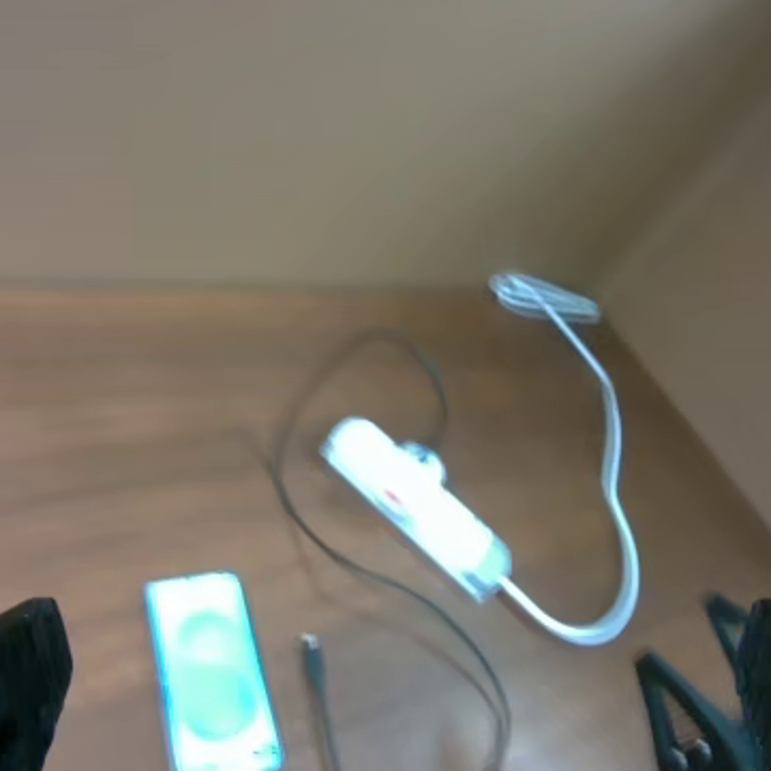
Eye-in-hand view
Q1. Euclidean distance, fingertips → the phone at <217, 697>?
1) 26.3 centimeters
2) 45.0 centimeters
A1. 2

